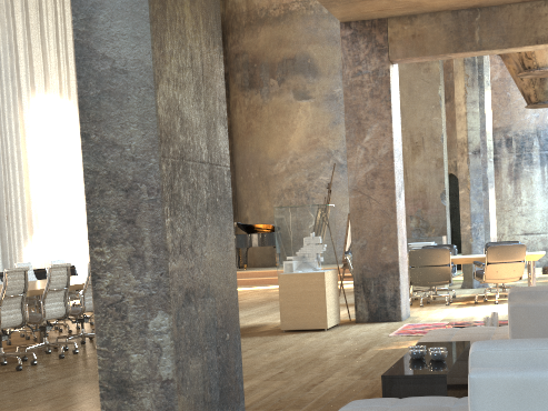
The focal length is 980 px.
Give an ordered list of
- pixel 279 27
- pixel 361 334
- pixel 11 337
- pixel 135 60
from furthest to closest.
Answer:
pixel 279 27 > pixel 11 337 > pixel 361 334 > pixel 135 60

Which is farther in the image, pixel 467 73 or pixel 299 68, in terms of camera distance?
pixel 299 68

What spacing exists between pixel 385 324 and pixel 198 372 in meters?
7.02

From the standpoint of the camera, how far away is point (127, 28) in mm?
5178

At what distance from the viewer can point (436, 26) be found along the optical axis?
12.4 metres

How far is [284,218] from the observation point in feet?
129

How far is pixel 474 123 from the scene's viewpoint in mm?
18314

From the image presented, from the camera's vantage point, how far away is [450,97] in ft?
85.8

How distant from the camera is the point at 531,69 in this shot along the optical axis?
16.4 metres

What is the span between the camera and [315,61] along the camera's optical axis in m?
26.7

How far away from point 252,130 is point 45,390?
19.7m

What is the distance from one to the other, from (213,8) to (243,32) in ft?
72.0

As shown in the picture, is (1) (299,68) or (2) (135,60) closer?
(2) (135,60)

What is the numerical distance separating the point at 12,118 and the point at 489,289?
10070 mm

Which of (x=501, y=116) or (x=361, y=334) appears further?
(x=501, y=116)

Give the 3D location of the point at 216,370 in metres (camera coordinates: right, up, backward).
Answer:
(-0.34, -0.97, -5.68)

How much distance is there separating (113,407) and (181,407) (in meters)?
0.37

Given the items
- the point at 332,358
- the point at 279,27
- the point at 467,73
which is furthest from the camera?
the point at 279,27

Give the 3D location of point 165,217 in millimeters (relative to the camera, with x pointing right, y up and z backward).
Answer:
(-563, -65, -5117)

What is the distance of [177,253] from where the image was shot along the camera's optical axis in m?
5.24

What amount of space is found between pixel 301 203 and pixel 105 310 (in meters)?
21.6

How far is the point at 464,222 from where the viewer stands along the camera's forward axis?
18.4m

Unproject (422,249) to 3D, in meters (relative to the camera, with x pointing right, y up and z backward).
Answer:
(2.21, -0.65, -14.43)
